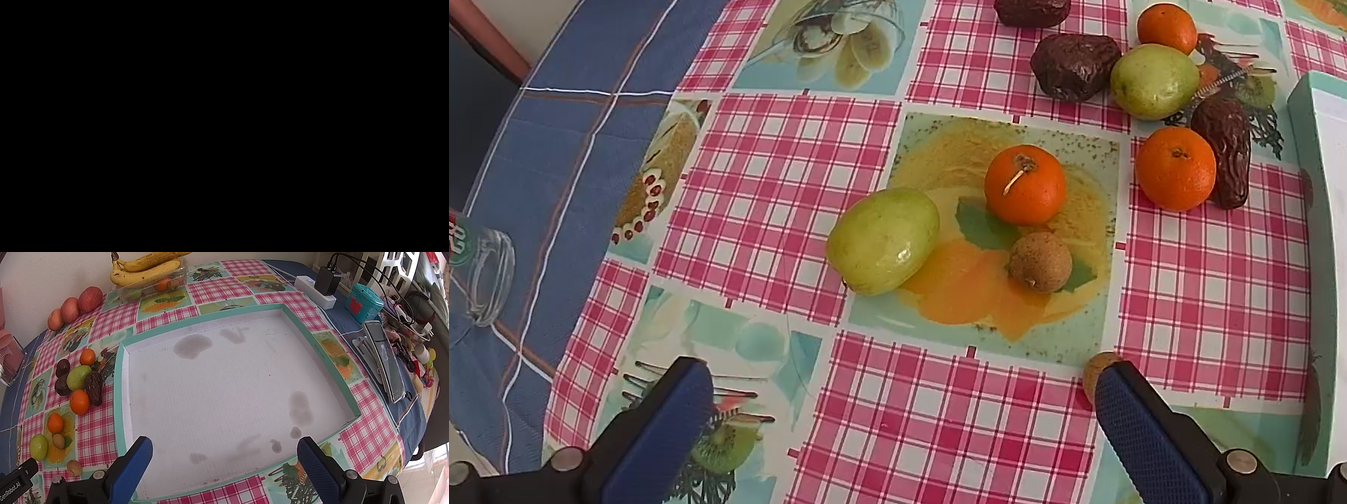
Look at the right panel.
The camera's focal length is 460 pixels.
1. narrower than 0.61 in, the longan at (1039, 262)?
No
